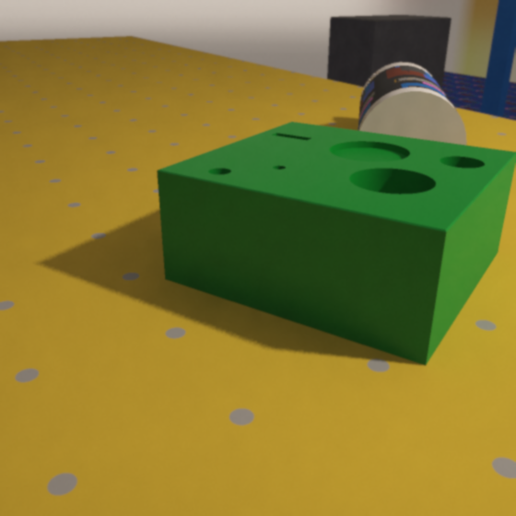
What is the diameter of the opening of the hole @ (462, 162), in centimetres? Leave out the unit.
1.9
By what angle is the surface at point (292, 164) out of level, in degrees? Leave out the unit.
0
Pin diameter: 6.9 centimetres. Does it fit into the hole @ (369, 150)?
No
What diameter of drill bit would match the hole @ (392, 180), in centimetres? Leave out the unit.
3.3
